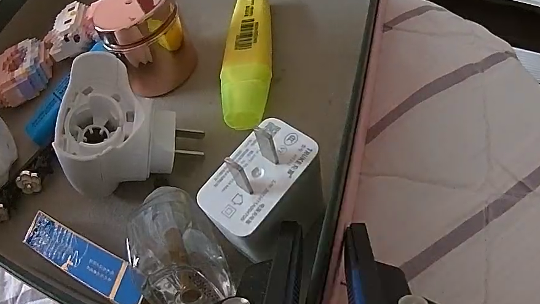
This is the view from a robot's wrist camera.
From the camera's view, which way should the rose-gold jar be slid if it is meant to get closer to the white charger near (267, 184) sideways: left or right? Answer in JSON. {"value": "right"}
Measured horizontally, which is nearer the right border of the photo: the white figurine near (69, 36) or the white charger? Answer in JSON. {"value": "the white charger"}
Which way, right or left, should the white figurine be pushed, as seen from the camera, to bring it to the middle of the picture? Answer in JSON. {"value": "right"}
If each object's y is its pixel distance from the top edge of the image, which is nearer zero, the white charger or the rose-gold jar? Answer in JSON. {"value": "the rose-gold jar"}
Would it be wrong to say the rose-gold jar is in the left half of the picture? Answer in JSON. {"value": "no"}
